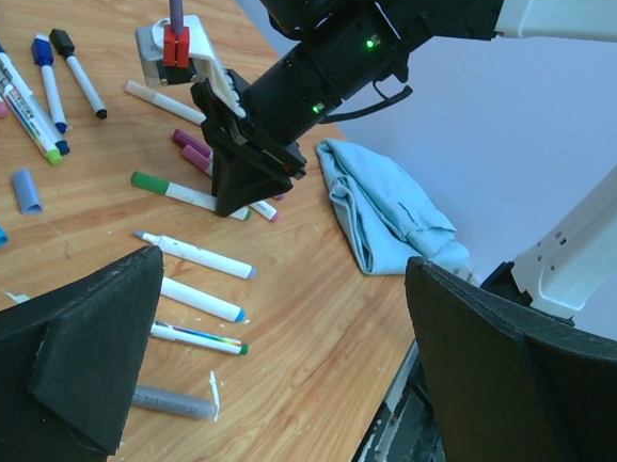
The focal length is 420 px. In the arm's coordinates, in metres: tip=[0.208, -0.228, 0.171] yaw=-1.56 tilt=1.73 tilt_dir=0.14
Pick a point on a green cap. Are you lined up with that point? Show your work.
Green cap: pixel (141, 179)
Where the gripper would land if lowered vertically: (102, 420)
Offset right in the picture ≈ -0.041 m (measured in the arm's xy plane; from this camera angle, the point appears right of the landing spot)
Offset up in the picture ≈ 0.185 m
Picture right, in the arm's axes = (cos(yaw), sin(yaw)) = (cos(-1.56), sin(-1.56)) = (0.011, -1.000)
Picture up, in the arm's axes = (-sin(yaw), cos(yaw)) = (1.000, 0.011)
Move = offset right × picture right + offset up × picture up = -0.041 × (0.011, -1.000) + 0.185 × (1.000, 0.011) = (0.185, 0.043) m
New position = tip + move = (0.208, -0.228) + (0.185, 0.043) = (0.393, -0.185) m
Distance to move = √(0.185² + 0.043²) = 0.190 m
Lined up (within 0.02 m)? 0.190 ≥ 0.02, so no
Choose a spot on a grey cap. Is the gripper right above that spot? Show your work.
Grey cap: pixel (22, 179)
Where the gripper would land if lowered vertically: (102, 420)
Offset right in the picture ≈ -0.110 m
Offset up in the picture ≈ 0.120 m
Picture right, in the arm's axes = (cos(yaw), sin(yaw)) = (cos(-1.56), sin(-1.56)) = (0.011, -1.000)
Picture up, in the arm's axes = (-sin(yaw), cos(yaw)) = (1.000, 0.011)
Move = offset right × picture right + offset up × picture up = -0.110 × (0.011, -1.000) + 0.120 × (1.000, 0.011) = (0.119, 0.111) m
New position = tip + move = (0.208, -0.228) + (0.119, 0.111) = (0.327, -0.117) m
Distance to move = √(0.119² + 0.111²) = 0.163 m
Lined up (within 0.02 m)? 0.163 ≥ 0.02, so no
